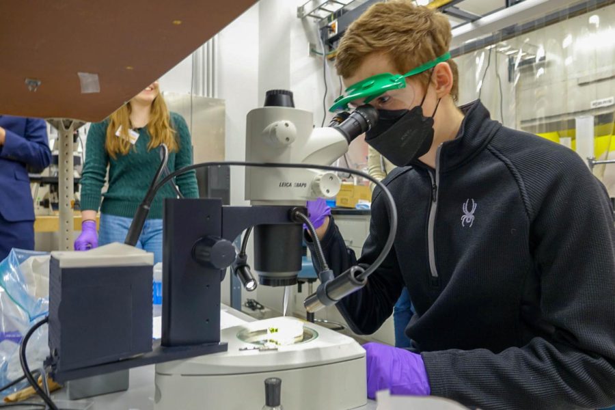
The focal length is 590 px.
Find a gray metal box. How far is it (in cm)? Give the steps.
Pixel: (100, 305)
Endpoints: (75, 368), (121, 244)
Apparent size = √((121 - 75)² + (368 - 244)²) = 132 px
True size ≈ 12.7 cm
Distance from the camera = focal length × true size / apparent size = 590 × 12.7 / 132 = 56.8 cm
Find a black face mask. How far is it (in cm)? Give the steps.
Pixel: (402, 134)
Endpoints: (372, 146), (432, 121)
Apparent size = √((432 - 372)² + (146 - 121)²) = 65 px
True size ≈ 10.5 cm
Distance from the camera = focal length × true size / apparent size = 590 × 10.5 / 65 = 95.3 cm
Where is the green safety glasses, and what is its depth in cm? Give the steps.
Pixel: (380, 85)
Endpoints: (329, 108), (449, 57)
Apparent size = √((449 - 329)² + (108 - 57)²) = 130 px
True size ≈ 18.8 cm
Distance from the camera = focal length × true size / apparent size = 590 × 18.8 / 130 = 85.3 cm
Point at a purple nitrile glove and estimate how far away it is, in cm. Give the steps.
Pixel: (395, 371)
Endpoints: (365, 358), (430, 389)
Apparent size = √((430 - 365)² + (389 - 358)²) = 72 px
True size ≈ 8.5 cm
Distance from the camera = focal length × true size / apparent size = 590 × 8.5 / 72 = 69.7 cm
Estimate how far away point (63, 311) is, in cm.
54.0
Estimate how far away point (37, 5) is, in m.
0.637
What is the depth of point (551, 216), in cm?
79.2
